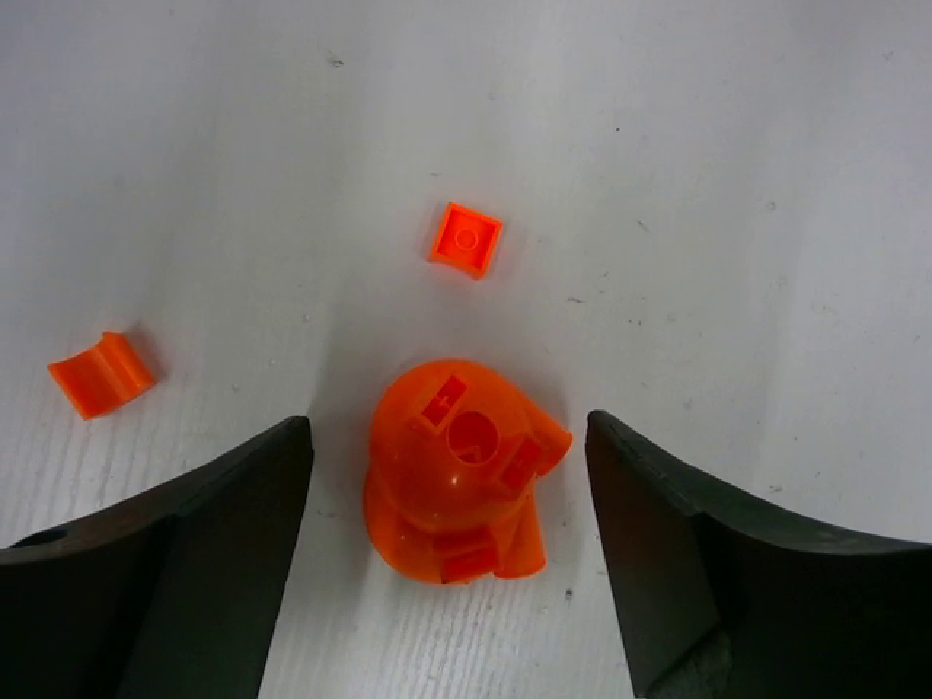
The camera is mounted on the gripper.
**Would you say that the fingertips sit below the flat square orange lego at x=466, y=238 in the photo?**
Yes.

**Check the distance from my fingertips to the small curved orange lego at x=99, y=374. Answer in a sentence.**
The fingertips are 87mm from the small curved orange lego at x=99, y=374.

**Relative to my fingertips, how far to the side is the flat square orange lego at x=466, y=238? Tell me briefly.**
About 5mm to the right, I think.

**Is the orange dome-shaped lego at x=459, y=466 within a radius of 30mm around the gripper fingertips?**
Yes

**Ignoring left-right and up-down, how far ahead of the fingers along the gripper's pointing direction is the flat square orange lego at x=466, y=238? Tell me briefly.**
Looks like 43mm.

